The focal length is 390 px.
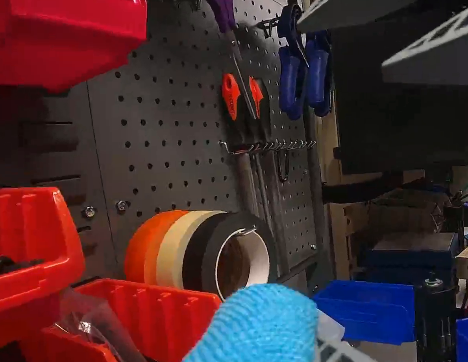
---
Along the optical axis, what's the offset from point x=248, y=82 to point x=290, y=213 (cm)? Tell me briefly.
That's about 11.5 cm.
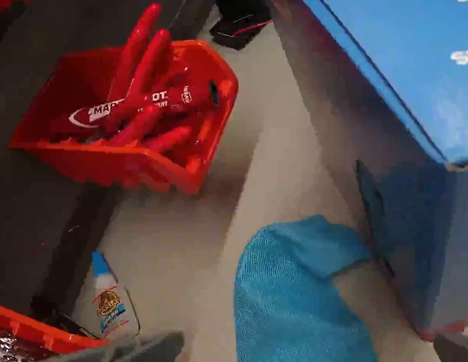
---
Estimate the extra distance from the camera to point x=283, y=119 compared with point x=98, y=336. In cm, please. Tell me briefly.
6.7 cm more distance.
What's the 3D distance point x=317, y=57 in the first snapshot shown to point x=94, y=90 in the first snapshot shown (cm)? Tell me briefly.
My estimate is 33.8 cm.
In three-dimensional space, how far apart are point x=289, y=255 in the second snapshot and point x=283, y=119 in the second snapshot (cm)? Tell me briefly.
About 17.4 cm, straight-line.
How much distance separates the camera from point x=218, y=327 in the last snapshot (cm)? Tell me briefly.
Close to 33.5 cm.
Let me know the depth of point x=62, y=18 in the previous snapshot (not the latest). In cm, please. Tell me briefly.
Estimated at 23.6 cm.
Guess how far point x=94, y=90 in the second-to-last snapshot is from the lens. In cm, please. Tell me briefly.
The camera is 41.0 cm from point x=94, y=90 in the second-to-last snapshot.
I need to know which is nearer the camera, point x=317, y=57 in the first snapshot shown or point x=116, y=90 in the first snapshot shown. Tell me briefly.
Point x=116, y=90 in the first snapshot shown, by the look of it.
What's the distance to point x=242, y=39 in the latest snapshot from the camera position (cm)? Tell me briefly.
Estimated at 52.9 cm.
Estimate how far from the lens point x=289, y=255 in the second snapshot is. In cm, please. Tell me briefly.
Its depth is about 32.5 cm.
